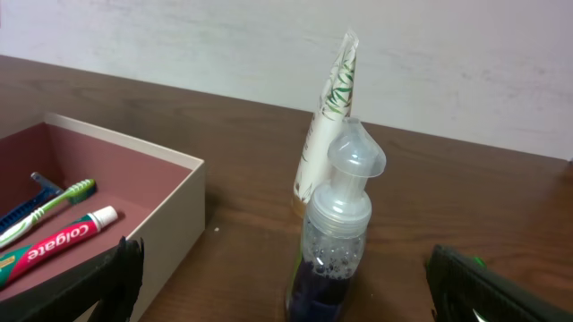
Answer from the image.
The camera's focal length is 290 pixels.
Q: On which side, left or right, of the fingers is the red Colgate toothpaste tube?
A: Left
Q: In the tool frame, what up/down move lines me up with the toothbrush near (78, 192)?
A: Down by 0.086 metres
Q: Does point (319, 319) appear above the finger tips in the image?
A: No
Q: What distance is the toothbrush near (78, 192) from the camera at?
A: 0.302 metres
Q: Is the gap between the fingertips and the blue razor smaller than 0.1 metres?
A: No
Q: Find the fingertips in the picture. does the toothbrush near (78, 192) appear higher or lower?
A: Higher
